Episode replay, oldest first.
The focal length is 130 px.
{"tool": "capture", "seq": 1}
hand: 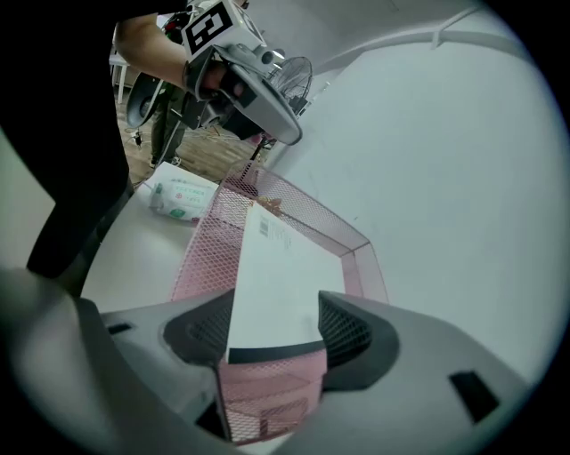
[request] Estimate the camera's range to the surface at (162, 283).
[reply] Roughly 22.6 centimeters.
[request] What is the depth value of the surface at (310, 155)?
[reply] Roughly 77.1 centimeters.
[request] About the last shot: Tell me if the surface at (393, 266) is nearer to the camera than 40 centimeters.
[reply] Yes.
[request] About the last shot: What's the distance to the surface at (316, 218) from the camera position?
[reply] Roughly 22.9 centimeters.
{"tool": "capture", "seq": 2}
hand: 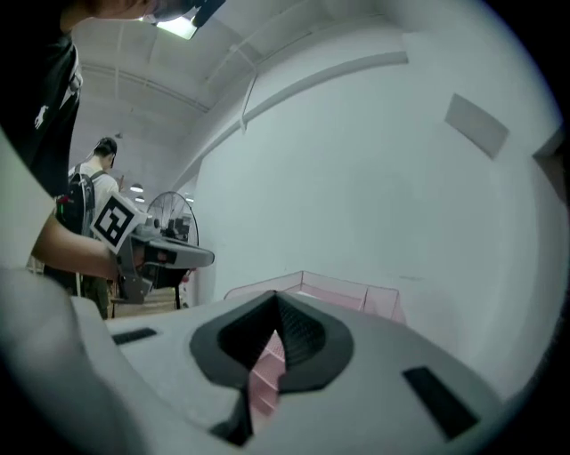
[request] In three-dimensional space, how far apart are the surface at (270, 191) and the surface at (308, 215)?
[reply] Roughly 26.4 centimeters.
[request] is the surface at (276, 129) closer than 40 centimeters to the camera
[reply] No.
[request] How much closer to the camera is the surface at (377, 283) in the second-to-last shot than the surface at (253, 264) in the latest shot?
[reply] 48.3 centimeters.
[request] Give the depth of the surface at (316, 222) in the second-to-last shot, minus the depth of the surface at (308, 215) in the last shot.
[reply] -30.9 centimeters.
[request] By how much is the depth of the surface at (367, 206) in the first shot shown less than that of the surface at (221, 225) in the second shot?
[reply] 60.4 centimeters.
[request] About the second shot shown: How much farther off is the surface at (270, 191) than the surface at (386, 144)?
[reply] Roughly 31.6 centimeters.
